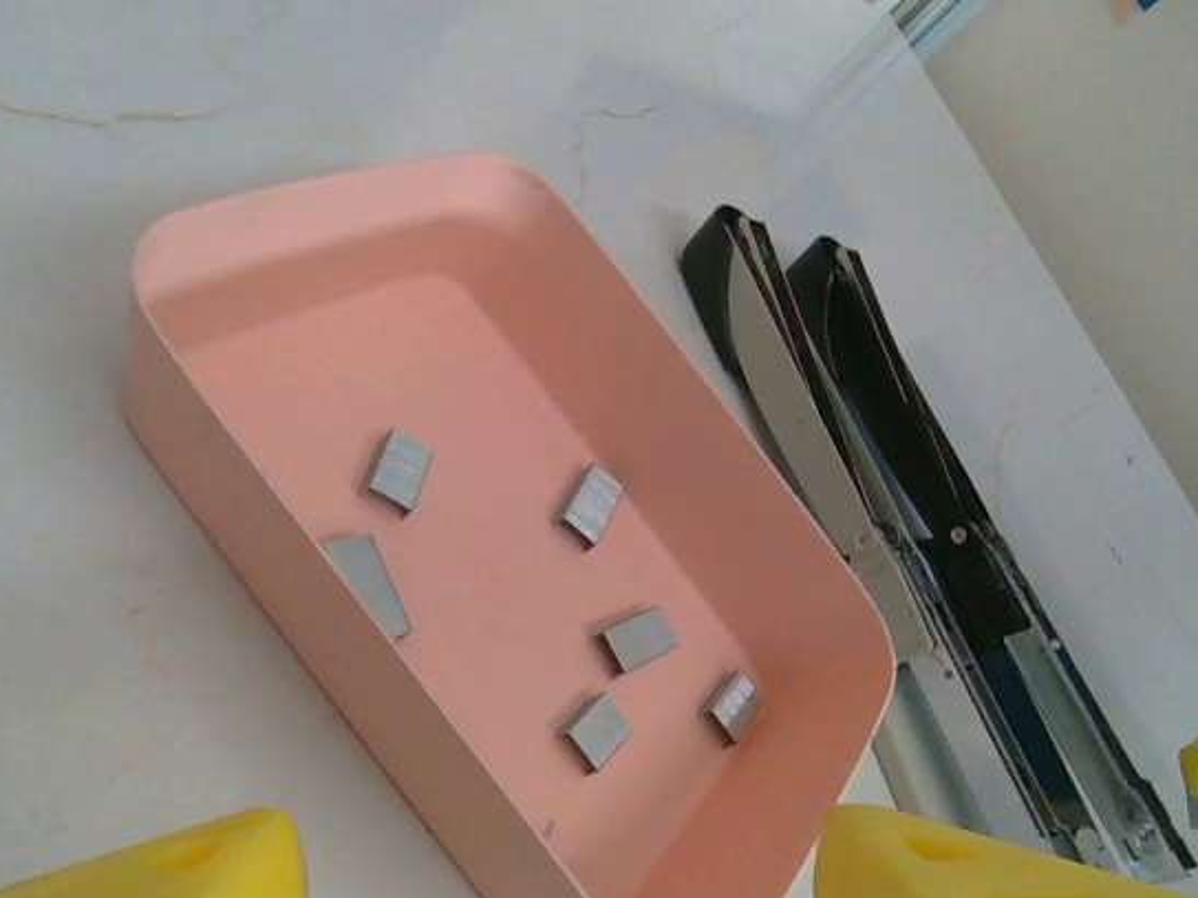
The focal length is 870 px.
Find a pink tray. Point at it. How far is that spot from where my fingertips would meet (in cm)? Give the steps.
Where the fingertips would meet: at (560, 851), depth ≈ 9.4 cm
Pink tray: at (193, 442), depth ≈ 16.4 cm
Ahead = object depth − fingertip depth = 16.4 − 9.4 = 7.0 cm
Right of the fingertips ≈ -6.9 cm
Down from the fingertips ≈ -5.1 cm
Straight-line distance = √(ahead² + right² + down²) = √(7.0² + (-6.9)² + (-5.1)²) = 11.1 cm
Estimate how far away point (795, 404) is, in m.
0.309
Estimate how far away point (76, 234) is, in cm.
20.0
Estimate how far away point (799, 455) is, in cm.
30.8
